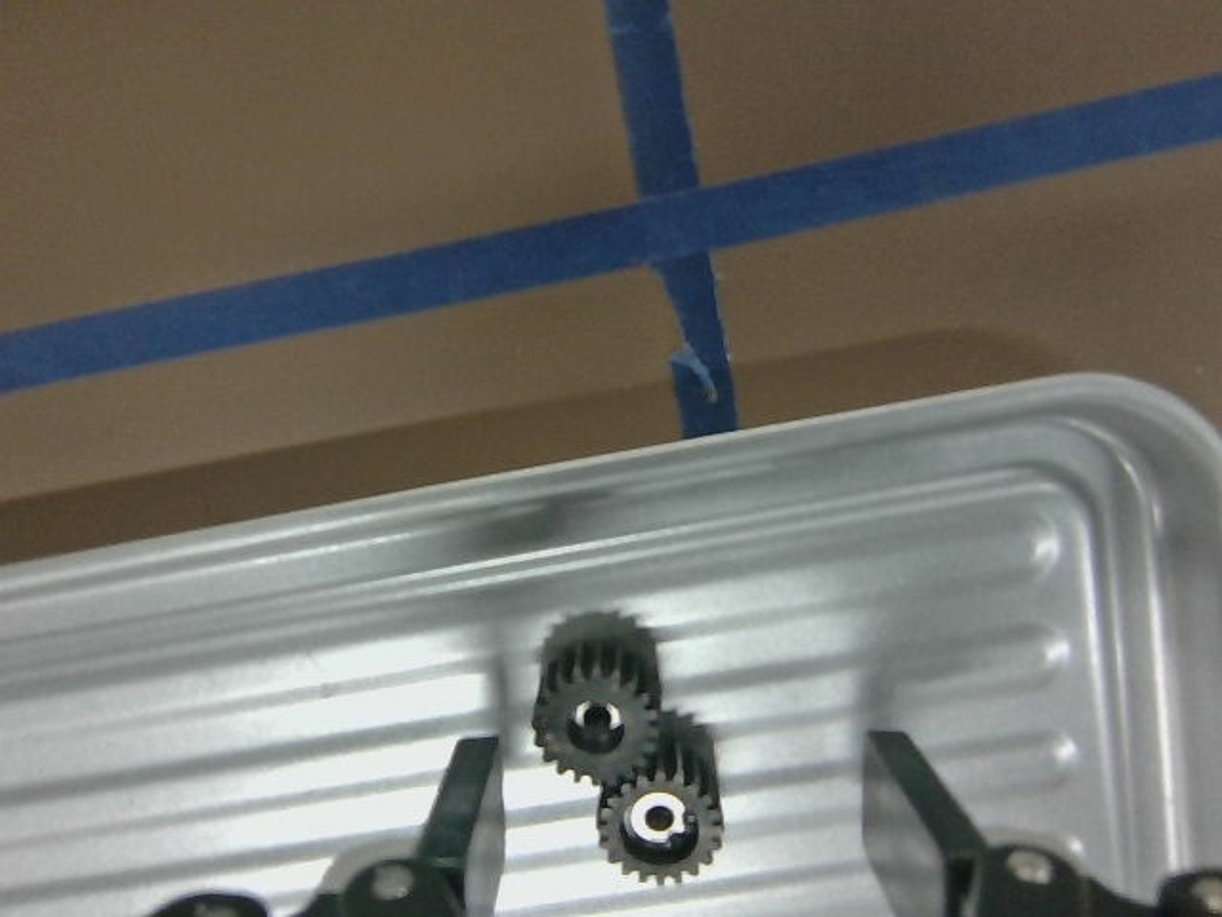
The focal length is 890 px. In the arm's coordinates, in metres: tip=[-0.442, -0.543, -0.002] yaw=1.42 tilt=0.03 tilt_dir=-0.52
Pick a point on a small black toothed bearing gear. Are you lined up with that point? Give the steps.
Small black toothed bearing gear: at (659, 820)
Going straight down, the gripper lands at: (680, 778)
Offset right in the picture: about -0.005 m
Offset up in the picture: about -0.003 m
Picture right, in the arm's axes = (cos(yaw), sin(yaw)) = (cos(1.42), sin(1.42)) = (0.150, 0.989)
Picture up, in the arm's axes = (-sin(yaw), cos(yaw)) = (-0.989, 0.150)
Move = offset right * picture right + offset up * picture up = -0.005 * (0.150, 0.989) + (-0.003) * (-0.989, 0.150) = (0.002, -0.005) m
New position = tip + move = (-0.442, -0.543) + (0.002, -0.005) = (-0.440, -0.548) m
Distance to move = sqrt(0.002^2 + (-0.005)^2) = 0.005 m
Lined up (within 0.02 m)? 0.005 < 0.02, so yes
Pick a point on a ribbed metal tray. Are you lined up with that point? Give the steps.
Ribbed metal tray: at (978, 572)
Going straight down, the gripper lands at: (680, 778)
Offset right in the picture: about 0.051 m
Offset up in the picture: about 0.038 m
Picture right, in the arm's axes = (cos(yaw), sin(yaw)) = (cos(1.42), sin(1.42)) = (0.150, 0.989)
Picture up, in the arm's axes = (-sin(yaw), cos(yaw)) = (-0.989, 0.150)
Move = offset right * picture right + offset up * picture up = 0.051 * (0.150, 0.989) + 0.038 * (-0.989, 0.150) = (-0.030, 0.056) m
New position = tip + move = (-0.442, -0.543) + (-0.030, 0.056) = (-0.472, -0.487) m
Distance to move = sqrt((-0.030)^2 + 0.056^2) = 0.064 m
Lined up (within 0.02 m)? 0.064 >= 0.02, so no
